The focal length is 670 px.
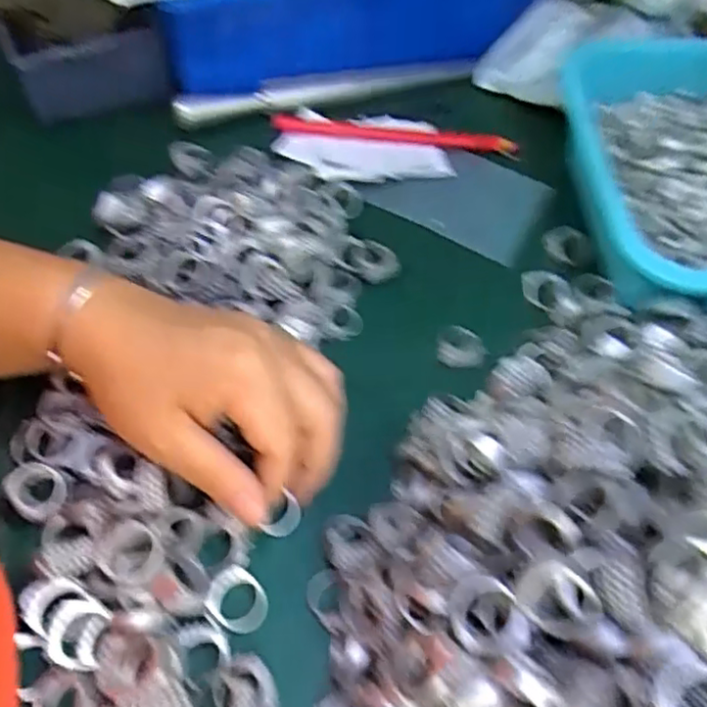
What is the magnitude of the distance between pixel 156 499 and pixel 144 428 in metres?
0.036

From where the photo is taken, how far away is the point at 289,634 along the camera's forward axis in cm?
28.7

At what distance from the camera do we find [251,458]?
0.285 meters

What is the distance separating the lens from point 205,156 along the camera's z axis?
0.446m

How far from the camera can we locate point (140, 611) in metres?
0.262

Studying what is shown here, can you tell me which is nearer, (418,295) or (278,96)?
(418,295)

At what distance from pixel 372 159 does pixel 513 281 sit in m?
0.132

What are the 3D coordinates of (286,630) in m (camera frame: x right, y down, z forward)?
(-0.029, 0.119, 0.288)

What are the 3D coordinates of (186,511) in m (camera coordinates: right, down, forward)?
(-0.073, 0.069, 0.292)

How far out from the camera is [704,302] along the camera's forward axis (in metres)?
0.333

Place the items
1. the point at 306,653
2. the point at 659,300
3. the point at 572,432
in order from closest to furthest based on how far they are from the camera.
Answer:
the point at 572,432 < the point at 306,653 < the point at 659,300

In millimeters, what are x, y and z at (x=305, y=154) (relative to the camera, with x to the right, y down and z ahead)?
(-32, -131, 440)

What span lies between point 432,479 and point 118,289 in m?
0.160

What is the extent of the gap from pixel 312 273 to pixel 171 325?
0.370 feet

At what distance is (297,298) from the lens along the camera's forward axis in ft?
1.191

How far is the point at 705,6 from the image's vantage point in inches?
16.98

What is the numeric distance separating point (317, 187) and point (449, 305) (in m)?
0.115

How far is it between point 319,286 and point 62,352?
0.144 meters

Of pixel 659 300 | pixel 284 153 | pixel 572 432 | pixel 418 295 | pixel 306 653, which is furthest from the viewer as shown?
pixel 284 153

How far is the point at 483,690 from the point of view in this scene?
8.53 inches

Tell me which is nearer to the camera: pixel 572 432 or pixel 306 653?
pixel 572 432

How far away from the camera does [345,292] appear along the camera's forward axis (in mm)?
380

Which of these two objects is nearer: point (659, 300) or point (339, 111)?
point (659, 300)
